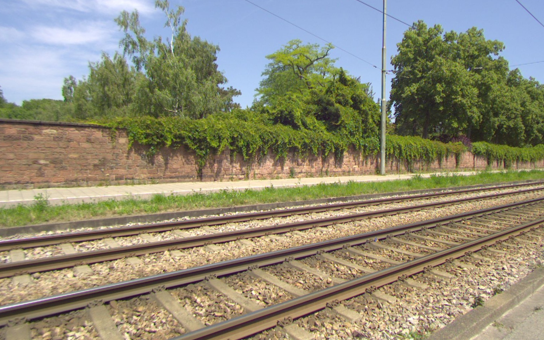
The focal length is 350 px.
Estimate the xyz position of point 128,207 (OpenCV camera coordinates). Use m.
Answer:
(-3.18, 0.80, 8.03)

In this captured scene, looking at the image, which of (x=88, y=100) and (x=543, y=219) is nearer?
(x=543, y=219)

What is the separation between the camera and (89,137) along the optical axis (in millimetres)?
12560

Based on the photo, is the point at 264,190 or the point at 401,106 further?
the point at 401,106

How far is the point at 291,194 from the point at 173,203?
3.63 meters

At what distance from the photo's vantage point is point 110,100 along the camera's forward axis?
41.4m

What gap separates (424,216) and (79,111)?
5748 centimetres

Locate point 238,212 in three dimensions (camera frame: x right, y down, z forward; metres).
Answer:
(-0.86, 1.05, 9.17)

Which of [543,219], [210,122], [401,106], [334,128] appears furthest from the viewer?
[401,106]

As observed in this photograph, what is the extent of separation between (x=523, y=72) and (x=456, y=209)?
53.1m

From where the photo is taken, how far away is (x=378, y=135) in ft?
76.6

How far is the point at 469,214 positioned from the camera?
900cm

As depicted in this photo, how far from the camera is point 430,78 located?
116 feet

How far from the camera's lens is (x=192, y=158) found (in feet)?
48.5

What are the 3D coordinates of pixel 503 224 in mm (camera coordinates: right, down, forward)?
(5649, 1267, 8316)

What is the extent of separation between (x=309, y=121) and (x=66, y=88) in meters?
75.2

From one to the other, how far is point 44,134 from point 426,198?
527 inches

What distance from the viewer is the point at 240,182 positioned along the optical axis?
49.8 feet

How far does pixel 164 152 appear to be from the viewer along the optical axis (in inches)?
555

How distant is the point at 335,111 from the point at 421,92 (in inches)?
813

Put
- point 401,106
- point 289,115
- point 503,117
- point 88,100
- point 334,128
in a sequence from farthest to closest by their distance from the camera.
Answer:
1. point 88,100
2. point 503,117
3. point 401,106
4. point 334,128
5. point 289,115

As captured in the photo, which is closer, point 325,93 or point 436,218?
point 436,218

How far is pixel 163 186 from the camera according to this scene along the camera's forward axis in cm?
1324
